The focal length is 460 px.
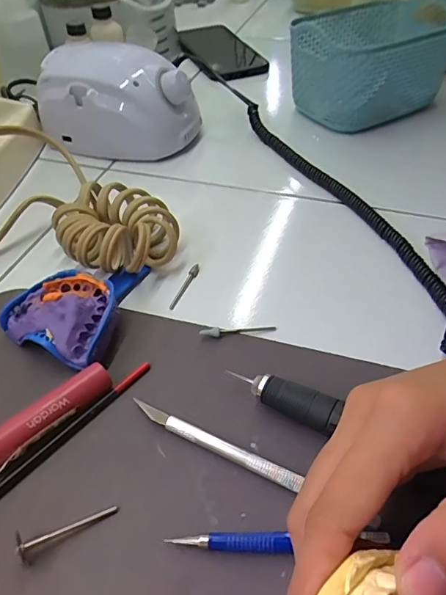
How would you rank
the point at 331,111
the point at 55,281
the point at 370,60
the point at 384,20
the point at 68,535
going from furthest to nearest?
1. the point at 384,20
2. the point at 331,111
3. the point at 370,60
4. the point at 55,281
5. the point at 68,535

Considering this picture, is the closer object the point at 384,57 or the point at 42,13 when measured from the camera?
the point at 384,57

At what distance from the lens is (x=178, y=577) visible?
0.194m

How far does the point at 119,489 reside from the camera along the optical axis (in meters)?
0.223

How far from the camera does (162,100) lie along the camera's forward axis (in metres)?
0.431

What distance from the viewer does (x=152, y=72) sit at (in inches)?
16.84

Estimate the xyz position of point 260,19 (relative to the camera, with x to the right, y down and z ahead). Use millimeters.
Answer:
(66, -484, 816)

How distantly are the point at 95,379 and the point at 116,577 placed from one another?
9.8 centimetres

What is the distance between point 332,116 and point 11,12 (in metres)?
0.368

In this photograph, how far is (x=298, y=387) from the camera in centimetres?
24.0

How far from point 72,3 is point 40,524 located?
21.40 inches

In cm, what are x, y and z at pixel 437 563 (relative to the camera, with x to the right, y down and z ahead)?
(5.9, 7.3, 11.9)

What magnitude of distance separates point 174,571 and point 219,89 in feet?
1.541

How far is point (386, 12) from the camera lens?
1.656 feet

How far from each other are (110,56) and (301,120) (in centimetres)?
21.1

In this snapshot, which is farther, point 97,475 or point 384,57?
point 384,57

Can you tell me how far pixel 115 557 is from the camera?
7.91 inches

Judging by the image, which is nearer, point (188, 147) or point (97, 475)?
point (97, 475)

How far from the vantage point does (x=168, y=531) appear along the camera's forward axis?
206 millimetres

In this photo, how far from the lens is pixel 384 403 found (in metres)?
0.146

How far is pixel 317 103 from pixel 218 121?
0.114 meters

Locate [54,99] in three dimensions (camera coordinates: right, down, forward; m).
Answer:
(-0.155, -0.183, 0.437)

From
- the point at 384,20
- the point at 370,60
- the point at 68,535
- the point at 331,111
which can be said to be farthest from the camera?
the point at 384,20
